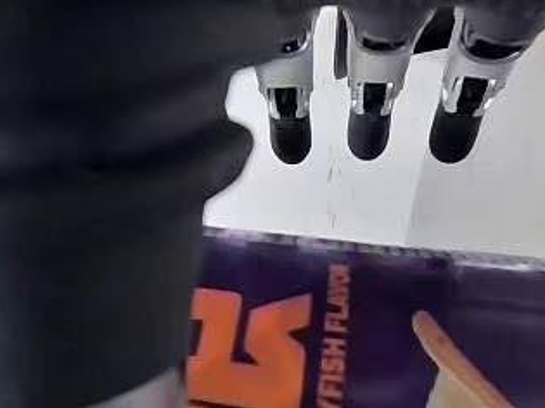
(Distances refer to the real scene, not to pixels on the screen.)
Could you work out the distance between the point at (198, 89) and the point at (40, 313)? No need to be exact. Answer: approx 28 mm
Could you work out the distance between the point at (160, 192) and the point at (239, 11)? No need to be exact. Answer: approx 20 mm
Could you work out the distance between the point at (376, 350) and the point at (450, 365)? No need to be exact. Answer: approx 13 mm
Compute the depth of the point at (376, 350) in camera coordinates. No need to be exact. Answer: Depth: 86 mm.
